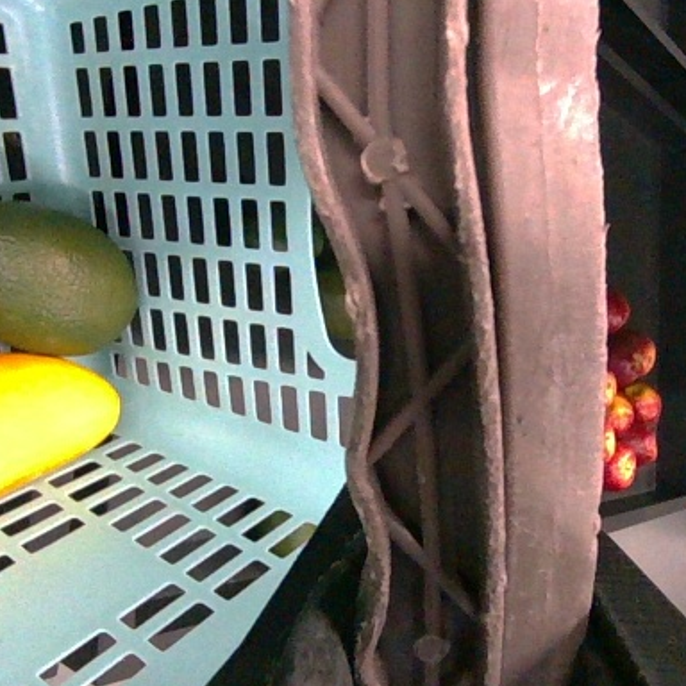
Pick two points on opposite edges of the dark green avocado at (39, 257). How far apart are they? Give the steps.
Actual span ≈ 5.7 cm
Endpoints: (19, 348), (50, 209)
Span in the image = sqrt((50 - 19)^2 + (348 - 209)^2) = 142 px
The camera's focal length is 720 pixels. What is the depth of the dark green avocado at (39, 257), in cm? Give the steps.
Distance = focal length * actual span / span in the image = 720 * 5.7 / 142 = 28.9 cm
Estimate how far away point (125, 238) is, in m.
0.324
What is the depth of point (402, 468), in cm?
7.3
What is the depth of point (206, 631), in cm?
23.8
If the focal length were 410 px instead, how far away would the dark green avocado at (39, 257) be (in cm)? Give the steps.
Distance = focal length * actual span / span in the image = 410 * 5.7 / 142 = 16.5 cm
